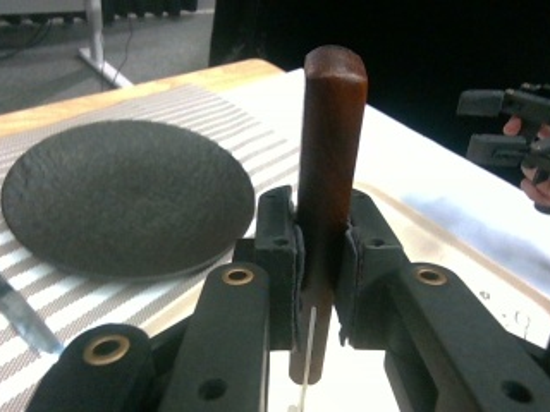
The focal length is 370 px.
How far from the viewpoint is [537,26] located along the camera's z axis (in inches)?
30.79

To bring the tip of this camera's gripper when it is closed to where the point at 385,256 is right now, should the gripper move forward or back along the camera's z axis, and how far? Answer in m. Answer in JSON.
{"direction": "back", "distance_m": 0.036}

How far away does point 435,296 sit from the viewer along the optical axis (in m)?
0.065

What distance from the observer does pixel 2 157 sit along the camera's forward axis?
14.25 inches

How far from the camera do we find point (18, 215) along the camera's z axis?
284 mm

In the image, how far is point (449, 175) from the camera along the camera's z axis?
0.528 m

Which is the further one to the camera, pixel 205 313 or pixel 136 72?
pixel 136 72

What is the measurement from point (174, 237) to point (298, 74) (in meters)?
0.455

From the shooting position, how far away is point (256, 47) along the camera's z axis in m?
1.536

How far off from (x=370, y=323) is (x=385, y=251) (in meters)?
0.017

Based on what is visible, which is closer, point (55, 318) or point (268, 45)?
point (55, 318)

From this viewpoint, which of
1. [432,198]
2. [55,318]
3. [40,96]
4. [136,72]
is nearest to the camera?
[55,318]

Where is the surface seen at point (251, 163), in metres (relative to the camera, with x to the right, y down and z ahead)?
(-0.027, -0.049, 0.436)

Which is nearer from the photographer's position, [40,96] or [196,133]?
[196,133]

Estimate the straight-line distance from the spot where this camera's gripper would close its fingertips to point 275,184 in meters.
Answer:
0.309

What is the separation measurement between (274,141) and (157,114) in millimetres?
152

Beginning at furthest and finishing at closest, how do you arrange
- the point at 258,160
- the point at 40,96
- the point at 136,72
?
the point at 136,72 → the point at 40,96 → the point at 258,160

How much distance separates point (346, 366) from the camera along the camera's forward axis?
278 mm

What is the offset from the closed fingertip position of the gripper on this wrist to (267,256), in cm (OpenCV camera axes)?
(-1.2, 0.3, -3.5)

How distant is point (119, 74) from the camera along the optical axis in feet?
5.666

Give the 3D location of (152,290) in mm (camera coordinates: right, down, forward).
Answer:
(-94, 65, 287)

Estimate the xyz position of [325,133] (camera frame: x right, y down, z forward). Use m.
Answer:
(0.010, -0.015, 0.076)

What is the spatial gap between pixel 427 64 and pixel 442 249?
733mm

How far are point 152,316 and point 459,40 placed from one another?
0.957m

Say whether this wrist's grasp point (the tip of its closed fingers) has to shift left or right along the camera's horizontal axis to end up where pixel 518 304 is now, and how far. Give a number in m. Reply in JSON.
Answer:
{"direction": "right", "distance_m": 0.233}

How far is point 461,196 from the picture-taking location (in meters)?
0.495

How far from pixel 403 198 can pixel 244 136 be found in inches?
8.36
